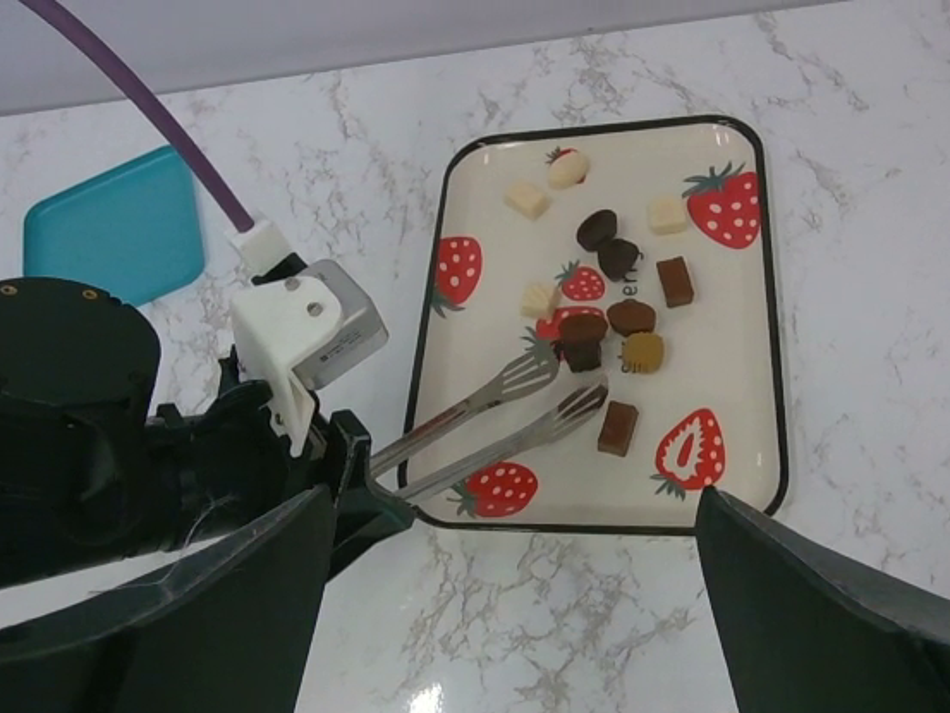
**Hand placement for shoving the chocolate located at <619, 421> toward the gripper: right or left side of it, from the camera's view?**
right

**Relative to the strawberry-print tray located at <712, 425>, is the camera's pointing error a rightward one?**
no

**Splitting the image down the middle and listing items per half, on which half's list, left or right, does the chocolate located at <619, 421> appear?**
right

